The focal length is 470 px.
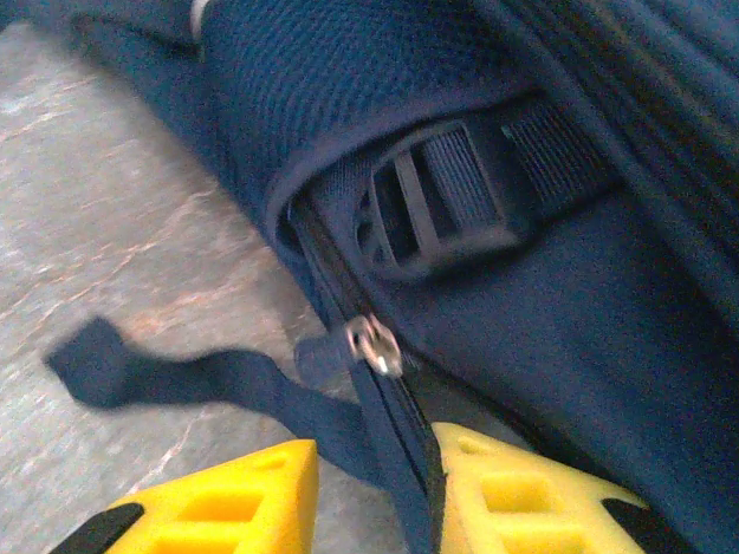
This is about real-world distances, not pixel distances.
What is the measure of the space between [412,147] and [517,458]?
0.224 ft

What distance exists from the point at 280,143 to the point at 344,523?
14.8 centimetres

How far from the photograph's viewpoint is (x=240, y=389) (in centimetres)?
18.5

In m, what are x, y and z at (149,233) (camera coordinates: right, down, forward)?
(-0.091, -0.018, 0.191)

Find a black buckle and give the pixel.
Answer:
[436, 206]

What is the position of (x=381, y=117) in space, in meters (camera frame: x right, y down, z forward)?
(0.003, -0.038, 0.112)

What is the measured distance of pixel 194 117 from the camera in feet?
0.603

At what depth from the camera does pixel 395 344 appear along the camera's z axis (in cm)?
11.5

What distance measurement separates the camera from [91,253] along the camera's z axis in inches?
7.24

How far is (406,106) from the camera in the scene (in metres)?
0.110

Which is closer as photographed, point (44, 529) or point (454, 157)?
point (454, 157)

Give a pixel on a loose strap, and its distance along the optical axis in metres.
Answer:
[170, 377], 0.181 metres

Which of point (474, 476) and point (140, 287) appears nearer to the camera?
point (474, 476)

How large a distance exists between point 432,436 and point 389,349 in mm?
33

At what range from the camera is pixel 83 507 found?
0.541ft

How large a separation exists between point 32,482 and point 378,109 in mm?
175

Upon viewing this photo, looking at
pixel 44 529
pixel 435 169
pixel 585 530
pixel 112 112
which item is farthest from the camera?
pixel 112 112

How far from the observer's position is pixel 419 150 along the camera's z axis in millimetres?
106

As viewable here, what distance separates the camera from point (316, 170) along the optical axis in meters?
0.119
